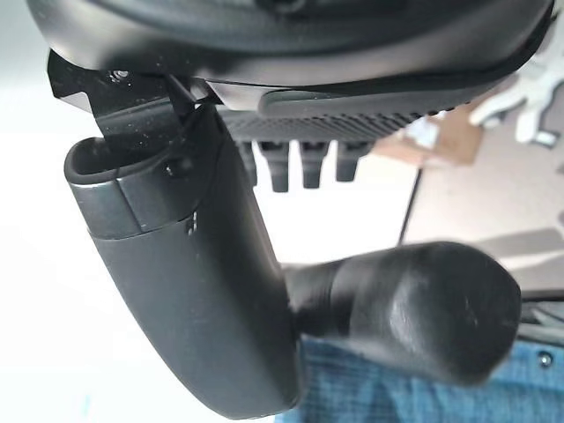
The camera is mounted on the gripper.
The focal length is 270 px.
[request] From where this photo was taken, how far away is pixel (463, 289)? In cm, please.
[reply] about 6 centimeters
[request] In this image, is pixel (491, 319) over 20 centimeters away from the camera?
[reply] no
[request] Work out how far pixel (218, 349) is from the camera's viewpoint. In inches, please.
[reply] about 3 inches
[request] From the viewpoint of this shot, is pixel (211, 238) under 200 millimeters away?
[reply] yes
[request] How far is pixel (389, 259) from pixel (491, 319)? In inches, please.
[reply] about 1 inch
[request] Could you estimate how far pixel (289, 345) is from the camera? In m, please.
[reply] about 0.09 meters
